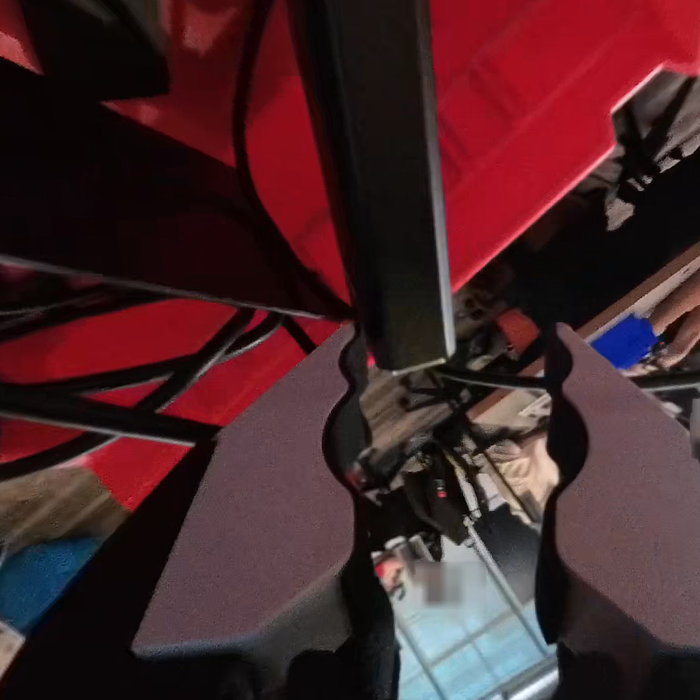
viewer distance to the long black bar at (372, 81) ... 0.097 m
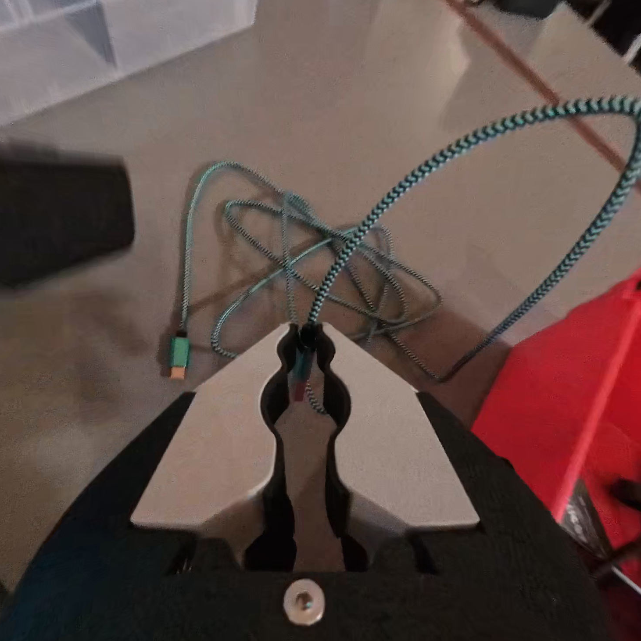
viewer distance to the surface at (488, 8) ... 0.445 m
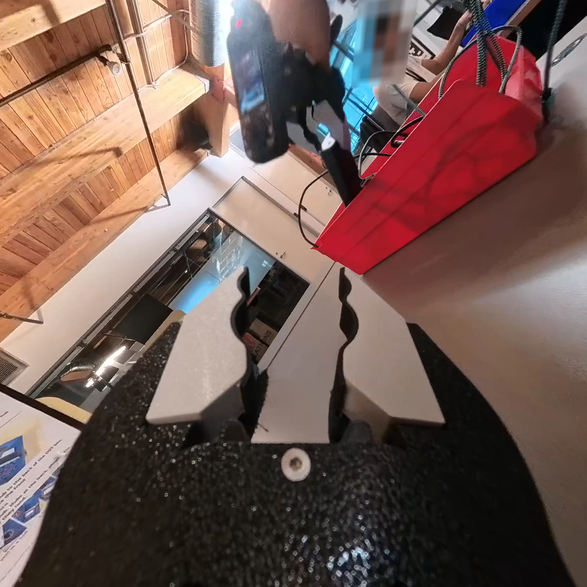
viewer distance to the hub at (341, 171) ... 0.354 m
